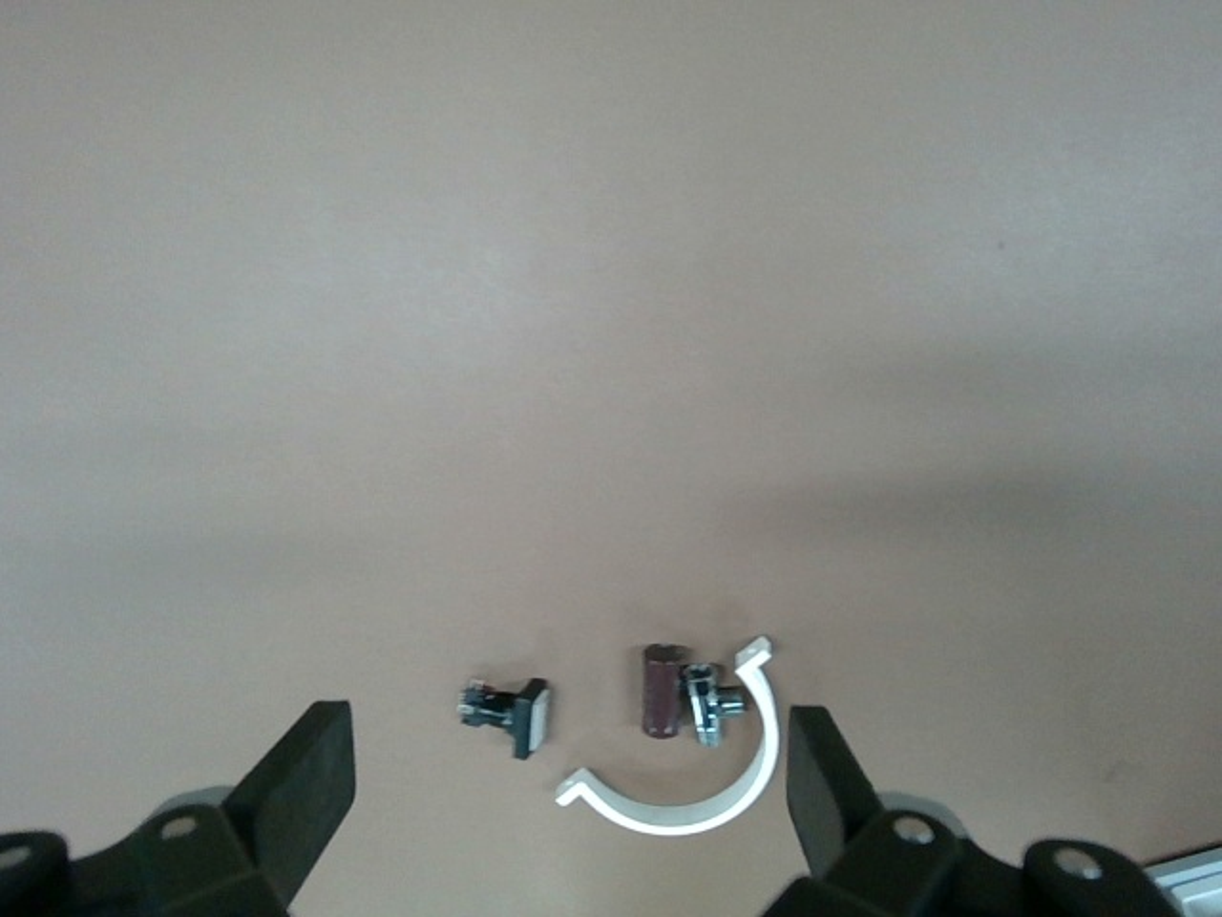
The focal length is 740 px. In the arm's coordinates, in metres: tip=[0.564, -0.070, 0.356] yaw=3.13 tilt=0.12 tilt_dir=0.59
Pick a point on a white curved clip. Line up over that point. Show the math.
White curved clip: pixel (638, 816)
Going straight down, the gripper lands at: (653, 475)
Offset right in the image ≈ -0.014 m
Offset up in the image ≈ -0.259 m
Image right, in the arm's axes = (cos(yaw), sin(yaw)) = (cos(3.13), sin(3.13)) = (-1.000, 0.012)
Image up, in the arm's axes = (-sin(yaw), cos(yaw)) = (-0.012, -1.000)
Move = offset right × image right + offset up × image up = -0.014 × (-1.000, 0.012) + (-0.259) × (-0.012, -1.000) = (0.017, 0.259) m
New position = tip + move = (0.564, -0.070) + (0.017, 0.259) = (0.581, 0.189) m
Length of the move = √(0.017² + 0.259²) = 0.260 m
Lined up already (within 0.02 m)? 0.260 ≥ 0.02, so no
